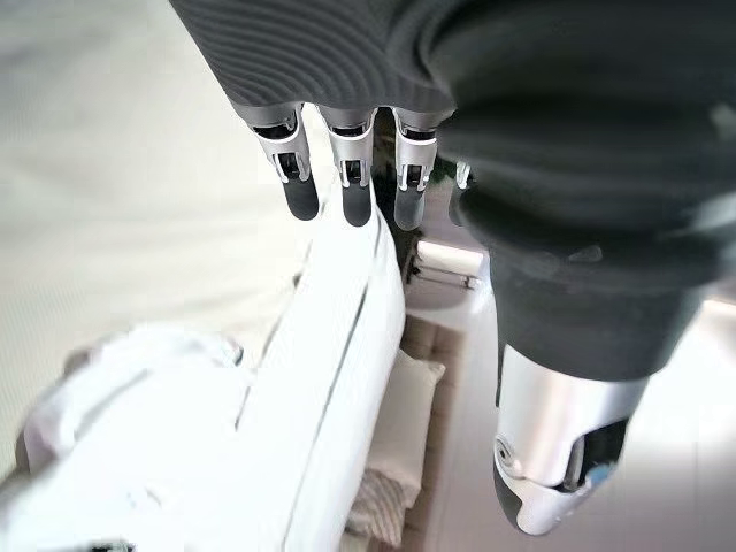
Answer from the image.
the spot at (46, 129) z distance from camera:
11.6 inches
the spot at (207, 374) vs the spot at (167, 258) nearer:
the spot at (167, 258)
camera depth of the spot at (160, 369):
14.5 inches
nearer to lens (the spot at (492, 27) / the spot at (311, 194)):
the spot at (492, 27)
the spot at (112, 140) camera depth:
12.7 inches
